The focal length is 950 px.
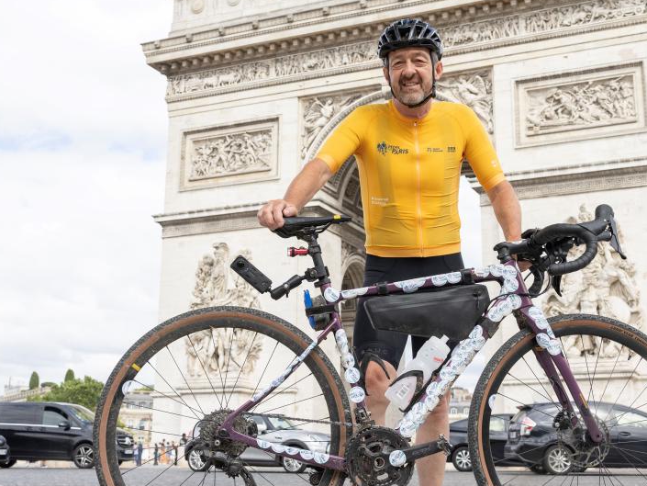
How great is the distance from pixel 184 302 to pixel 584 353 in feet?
64.8

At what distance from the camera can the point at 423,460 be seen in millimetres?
3295

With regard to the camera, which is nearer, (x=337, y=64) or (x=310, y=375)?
(x=310, y=375)

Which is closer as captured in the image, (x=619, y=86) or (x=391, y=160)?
(x=391, y=160)

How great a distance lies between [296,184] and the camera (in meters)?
3.37

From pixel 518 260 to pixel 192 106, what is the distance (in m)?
21.2

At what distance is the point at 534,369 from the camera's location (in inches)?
120

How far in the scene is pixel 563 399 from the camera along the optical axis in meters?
3.02

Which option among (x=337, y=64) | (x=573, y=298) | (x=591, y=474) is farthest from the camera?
(x=337, y=64)

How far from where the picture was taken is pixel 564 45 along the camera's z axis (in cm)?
1923

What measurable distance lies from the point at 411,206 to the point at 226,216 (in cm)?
1894

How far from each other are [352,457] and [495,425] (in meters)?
0.48

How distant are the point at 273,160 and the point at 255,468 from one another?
64.2 ft

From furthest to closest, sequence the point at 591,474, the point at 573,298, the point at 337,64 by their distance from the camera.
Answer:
the point at 337,64, the point at 573,298, the point at 591,474

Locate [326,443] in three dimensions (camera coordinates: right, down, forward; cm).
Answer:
(1, 62, 297)

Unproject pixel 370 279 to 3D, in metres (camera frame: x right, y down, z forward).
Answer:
(0.18, 0.14, 3.54)

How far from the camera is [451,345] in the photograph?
10.1 ft

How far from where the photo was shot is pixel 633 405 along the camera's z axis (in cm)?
330

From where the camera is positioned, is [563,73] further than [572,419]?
Yes

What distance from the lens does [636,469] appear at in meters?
2.98

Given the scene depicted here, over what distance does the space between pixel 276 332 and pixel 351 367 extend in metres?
0.26

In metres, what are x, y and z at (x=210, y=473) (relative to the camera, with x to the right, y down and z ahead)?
(-0.35, 0.73, 3.04)

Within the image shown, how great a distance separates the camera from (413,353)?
3309 millimetres
